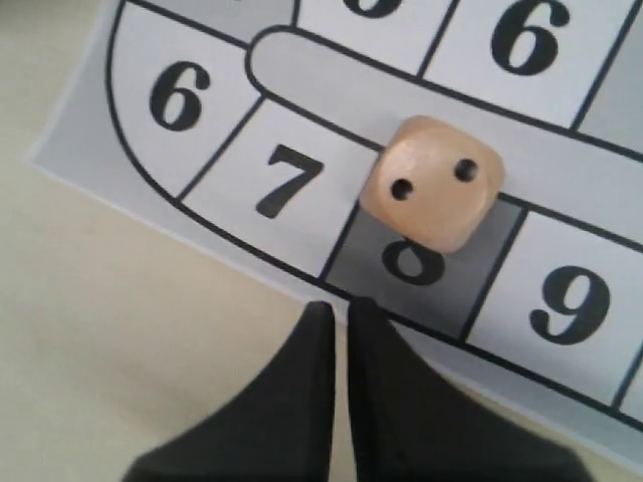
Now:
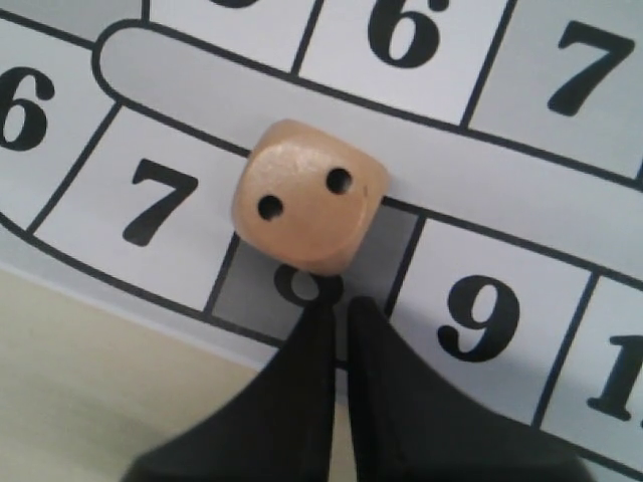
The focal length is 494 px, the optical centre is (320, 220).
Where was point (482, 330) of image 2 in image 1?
[572, 317]
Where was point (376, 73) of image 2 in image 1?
[496, 79]
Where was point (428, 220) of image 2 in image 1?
[530, 212]
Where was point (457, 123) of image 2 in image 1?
[568, 126]
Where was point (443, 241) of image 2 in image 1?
[544, 232]
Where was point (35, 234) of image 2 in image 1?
[183, 201]
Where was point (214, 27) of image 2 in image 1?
[351, 33]
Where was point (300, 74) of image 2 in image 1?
[425, 78]
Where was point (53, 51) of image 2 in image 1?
[212, 48]
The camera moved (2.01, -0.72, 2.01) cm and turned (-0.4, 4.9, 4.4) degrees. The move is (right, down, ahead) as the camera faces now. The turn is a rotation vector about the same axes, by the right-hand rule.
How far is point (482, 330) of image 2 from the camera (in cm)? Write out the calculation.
Match in image 1: (572, 317)
Lens distortion: small
Corrected for the turn = (572, 317) rotated by (0.4, -4.9, -4.4) degrees = (527, 292)
Parallax in x = 527 − 482 = 45 px
Pixels from centre = 527 − 320 = 207 px
Depth = (focal length × move right − pixels from centre × move ahead) / parallax = (494 × 2.01 − 207 × 2.01) / 45 = (992.94 − 416.07) / 45 = 576.87 / 45 = 12.8 cm
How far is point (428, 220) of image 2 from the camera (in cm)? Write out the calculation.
Match in image 1: (530, 212)
Lens distortion: small
Corrected for the turn = (530, 212) rotated by (0.4, -4.9, -4.4) degrees = (481, 195)
Parallax in x = 481 − 428 = 53 px
Pixels from centre = 481 − 320 = 161 px
Depth = (focal length × move right − pixels from centre × move ahead) / parallax = (494 × 2.01 − 161 × 2.01) / 53 = (992.94 − 323.61) / 53 = 669.33 / 53 = 12.6 cm
